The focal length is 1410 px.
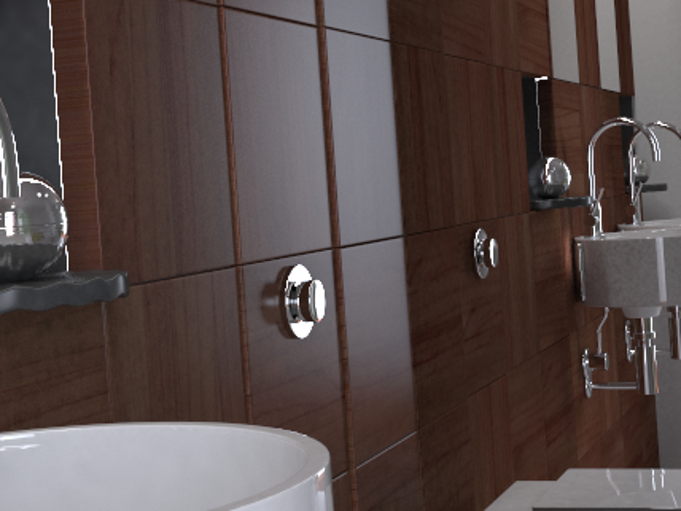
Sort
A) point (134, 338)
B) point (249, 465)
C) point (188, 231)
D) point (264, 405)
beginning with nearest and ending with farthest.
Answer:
point (249, 465)
point (134, 338)
point (188, 231)
point (264, 405)

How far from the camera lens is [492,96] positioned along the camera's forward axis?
2.23 m

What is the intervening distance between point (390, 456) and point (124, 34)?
93cm

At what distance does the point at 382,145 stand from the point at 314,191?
287mm

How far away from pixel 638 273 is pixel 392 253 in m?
0.39

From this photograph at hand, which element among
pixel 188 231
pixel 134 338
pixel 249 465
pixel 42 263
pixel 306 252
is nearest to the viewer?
pixel 249 465

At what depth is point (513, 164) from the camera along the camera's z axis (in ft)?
7.32

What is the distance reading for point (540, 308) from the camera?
87.8 inches

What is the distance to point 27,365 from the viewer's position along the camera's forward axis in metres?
1.32

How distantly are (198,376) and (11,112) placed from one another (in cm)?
37

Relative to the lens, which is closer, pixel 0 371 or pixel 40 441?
pixel 40 441

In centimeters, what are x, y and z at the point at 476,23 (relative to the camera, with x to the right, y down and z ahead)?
(22, -37, 223)

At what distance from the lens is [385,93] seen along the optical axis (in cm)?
225

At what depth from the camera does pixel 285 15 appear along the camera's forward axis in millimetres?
1901

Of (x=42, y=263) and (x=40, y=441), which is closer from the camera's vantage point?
(x=40, y=441)

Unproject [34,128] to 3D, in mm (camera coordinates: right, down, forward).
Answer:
(-314, -131, 1463)

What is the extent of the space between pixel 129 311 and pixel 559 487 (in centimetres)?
99

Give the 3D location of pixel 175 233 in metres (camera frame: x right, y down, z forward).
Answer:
(-0.18, -0.03, 1.59)

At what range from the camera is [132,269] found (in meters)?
1.50

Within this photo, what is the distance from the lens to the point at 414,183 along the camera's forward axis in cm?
229

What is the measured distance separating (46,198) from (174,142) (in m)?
0.36

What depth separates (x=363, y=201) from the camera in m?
2.13
